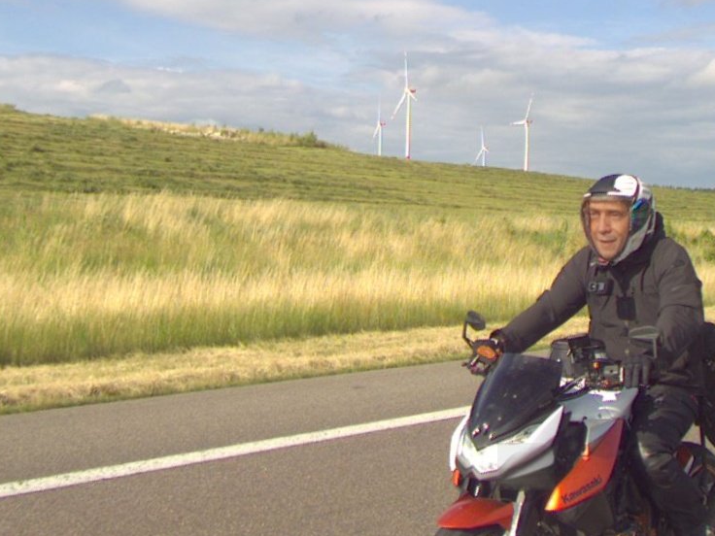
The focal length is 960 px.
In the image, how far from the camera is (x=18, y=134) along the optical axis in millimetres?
56544

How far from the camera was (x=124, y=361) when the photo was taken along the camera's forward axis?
1234cm

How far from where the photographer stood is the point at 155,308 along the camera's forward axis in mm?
14583

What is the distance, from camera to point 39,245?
23767 mm

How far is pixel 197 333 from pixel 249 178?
41.5 meters

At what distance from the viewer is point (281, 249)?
87.5ft

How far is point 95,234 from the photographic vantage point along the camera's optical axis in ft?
91.2

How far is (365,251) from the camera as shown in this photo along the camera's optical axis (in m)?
29.2

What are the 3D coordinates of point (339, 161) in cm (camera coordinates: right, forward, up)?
(-158, 7549, 803)

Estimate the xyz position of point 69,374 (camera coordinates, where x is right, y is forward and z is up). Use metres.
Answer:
(-3.48, 11.41, -1.23)

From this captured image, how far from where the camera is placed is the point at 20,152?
4843 centimetres

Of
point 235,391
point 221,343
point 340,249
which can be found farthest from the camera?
point 340,249

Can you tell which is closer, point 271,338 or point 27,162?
point 271,338

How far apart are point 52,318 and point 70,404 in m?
4.06

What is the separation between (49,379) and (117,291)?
123 inches

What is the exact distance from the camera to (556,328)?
411 cm

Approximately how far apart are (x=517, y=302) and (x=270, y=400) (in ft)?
18.8

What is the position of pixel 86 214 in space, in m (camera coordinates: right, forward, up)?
(-8.78, 30.62, 1.67)

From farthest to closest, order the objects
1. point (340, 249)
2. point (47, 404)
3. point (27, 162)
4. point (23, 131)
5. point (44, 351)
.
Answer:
point (23, 131)
point (27, 162)
point (340, 249)
point (44, 351)
point (47, 404)

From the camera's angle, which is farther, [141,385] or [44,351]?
[44,351]

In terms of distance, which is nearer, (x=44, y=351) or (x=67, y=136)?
(x=44, y=351)

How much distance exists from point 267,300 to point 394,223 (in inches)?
1006

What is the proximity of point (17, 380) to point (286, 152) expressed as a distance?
226 ft
